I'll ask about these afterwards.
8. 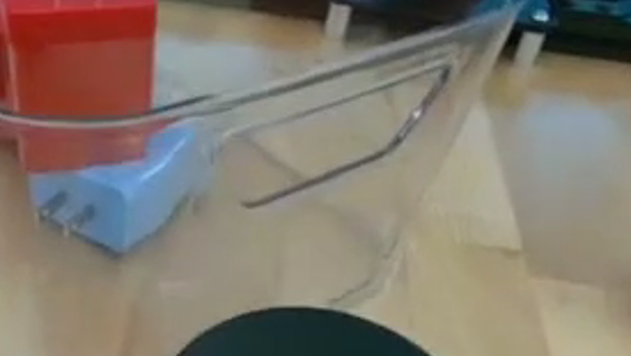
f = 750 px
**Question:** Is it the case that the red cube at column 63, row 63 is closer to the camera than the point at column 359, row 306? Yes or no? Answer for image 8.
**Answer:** Yes

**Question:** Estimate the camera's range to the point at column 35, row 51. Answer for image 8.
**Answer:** About 0.219 m

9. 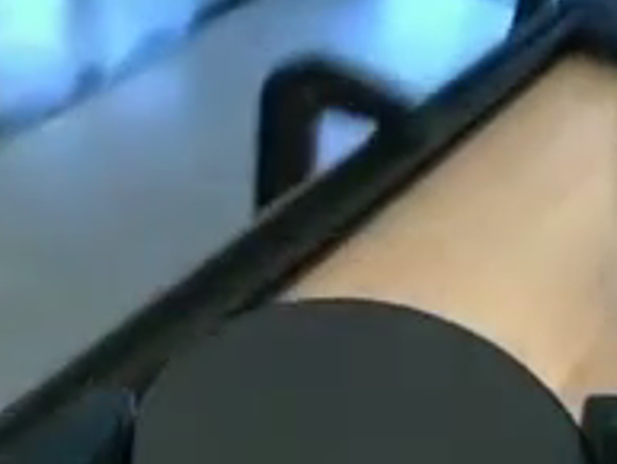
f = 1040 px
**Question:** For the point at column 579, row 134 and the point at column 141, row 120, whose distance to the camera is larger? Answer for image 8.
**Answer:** The point at column 579, row 134

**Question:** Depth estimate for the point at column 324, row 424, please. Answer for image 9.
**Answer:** About 0.099 m

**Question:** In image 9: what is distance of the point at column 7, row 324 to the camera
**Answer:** About 1.569 m

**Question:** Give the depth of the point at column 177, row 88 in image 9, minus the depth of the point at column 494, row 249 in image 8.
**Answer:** 1.903 m

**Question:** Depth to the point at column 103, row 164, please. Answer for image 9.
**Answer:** About 1.947 m

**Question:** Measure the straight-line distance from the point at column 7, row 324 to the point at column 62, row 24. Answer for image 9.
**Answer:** About 1.057 m

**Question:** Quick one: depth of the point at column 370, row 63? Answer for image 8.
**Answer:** About 0.168 m

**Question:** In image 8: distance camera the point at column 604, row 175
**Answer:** About 0.361 m

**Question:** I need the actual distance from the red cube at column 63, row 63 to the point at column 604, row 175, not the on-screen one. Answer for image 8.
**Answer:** About 0.249 m

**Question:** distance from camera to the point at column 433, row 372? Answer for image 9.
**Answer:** About 0.105 m

